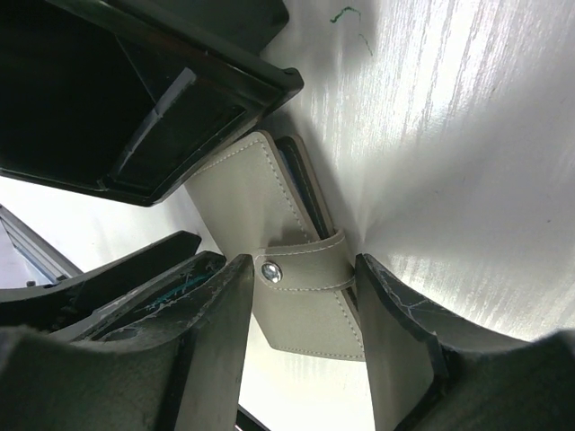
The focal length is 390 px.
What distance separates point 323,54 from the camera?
0.426 ft

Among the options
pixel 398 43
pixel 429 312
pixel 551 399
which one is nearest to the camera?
pixel 551 399

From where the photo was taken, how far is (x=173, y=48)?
0.311 feet

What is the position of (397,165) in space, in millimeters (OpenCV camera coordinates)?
(37, -17, 130)

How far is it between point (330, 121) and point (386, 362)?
86 mm

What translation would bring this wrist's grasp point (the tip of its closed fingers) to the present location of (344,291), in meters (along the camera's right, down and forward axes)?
(0.017, 0.013, 0.005)

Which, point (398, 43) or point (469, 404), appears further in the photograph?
point (398, 43)

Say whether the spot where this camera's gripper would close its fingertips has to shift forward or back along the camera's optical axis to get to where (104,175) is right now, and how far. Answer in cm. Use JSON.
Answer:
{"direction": "forward", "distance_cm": 2.7}

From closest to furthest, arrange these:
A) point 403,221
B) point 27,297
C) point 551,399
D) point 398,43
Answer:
point 551,399
point 398,43
point 403,221
point 27,297

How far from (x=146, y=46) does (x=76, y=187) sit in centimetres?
10.2

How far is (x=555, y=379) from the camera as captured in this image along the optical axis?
34 millimetres

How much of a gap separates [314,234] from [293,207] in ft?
0.045

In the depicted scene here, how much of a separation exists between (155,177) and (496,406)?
0.152 metres

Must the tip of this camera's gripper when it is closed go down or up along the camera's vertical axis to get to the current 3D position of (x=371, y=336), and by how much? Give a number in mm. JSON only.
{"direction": "down", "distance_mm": 18}

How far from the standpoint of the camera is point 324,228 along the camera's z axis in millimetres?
153

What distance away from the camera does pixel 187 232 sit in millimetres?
242

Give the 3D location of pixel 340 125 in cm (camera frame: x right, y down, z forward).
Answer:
(1.9, -3.2, 13.8)

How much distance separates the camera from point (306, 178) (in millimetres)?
151

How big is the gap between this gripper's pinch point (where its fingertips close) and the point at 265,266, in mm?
24

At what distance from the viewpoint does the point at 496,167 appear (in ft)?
0.355

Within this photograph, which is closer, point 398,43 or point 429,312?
point 429,312

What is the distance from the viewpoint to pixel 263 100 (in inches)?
4.43

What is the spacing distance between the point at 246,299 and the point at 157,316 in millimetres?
45

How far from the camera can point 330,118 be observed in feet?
0.458

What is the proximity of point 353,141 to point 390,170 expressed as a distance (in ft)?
0.055

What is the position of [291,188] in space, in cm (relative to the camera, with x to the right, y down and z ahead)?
(0.2, -1.0, 14.8)

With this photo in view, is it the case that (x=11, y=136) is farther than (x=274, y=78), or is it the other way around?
(x=11, y=136)
